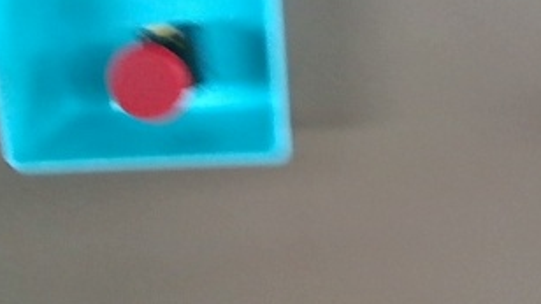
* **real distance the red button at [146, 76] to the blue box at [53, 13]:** 10 cm.
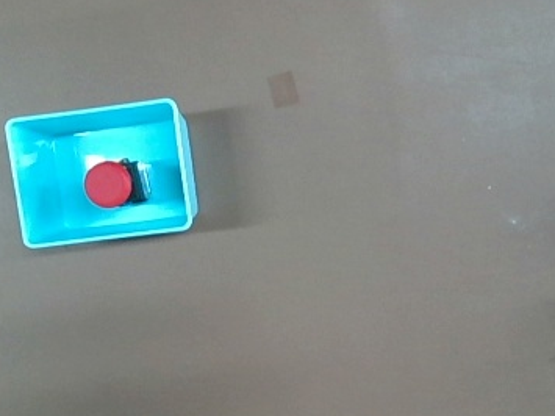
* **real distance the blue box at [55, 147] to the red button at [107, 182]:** 11 cm.
